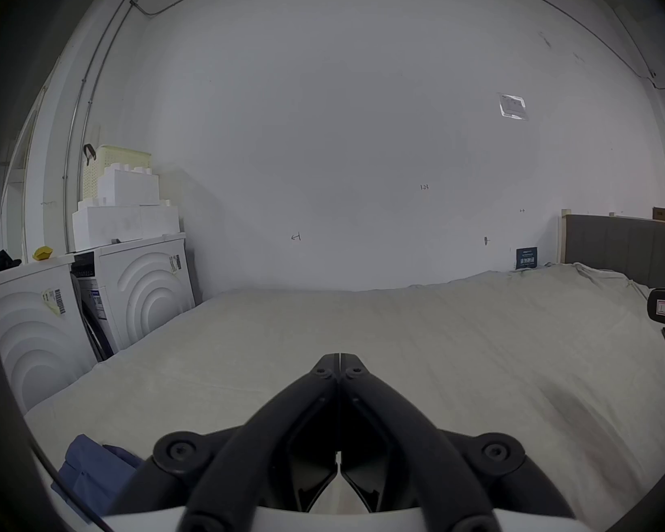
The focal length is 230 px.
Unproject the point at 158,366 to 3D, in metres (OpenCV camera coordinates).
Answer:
(-0.444, 0.262, 0.445)

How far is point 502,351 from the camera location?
16.36 inches

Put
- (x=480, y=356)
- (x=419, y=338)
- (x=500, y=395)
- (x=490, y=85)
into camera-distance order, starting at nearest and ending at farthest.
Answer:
(x=500, y=395) < (x=480, y=356) < (x=419, y=338) < (x=490, y=85)

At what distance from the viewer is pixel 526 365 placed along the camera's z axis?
34.5cm

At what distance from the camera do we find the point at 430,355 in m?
0.472

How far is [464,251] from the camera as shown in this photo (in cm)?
103.7

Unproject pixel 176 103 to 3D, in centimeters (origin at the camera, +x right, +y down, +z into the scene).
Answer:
(-99.6, -100.8, 98.7)

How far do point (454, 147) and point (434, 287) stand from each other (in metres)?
0.705

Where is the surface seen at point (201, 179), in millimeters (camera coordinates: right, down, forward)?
(-723, -465, 1078)

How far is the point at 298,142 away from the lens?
3.280 feet

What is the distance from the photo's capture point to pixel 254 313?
80.7 centimetres

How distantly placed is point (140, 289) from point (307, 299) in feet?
2.323

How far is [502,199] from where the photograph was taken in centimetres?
96.5

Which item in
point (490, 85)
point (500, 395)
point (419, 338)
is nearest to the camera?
point (500, 395)

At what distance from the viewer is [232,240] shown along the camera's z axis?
1127 millimetres

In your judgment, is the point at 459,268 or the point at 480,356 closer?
the point at 480,356

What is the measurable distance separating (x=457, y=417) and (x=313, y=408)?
1.174ft

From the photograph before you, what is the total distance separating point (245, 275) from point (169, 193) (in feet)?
2.304

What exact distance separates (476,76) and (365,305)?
54.87 inches

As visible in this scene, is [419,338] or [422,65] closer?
[419,338]

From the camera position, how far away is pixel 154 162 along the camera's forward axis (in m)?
1.072

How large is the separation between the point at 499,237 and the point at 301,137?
114.6 centimetres
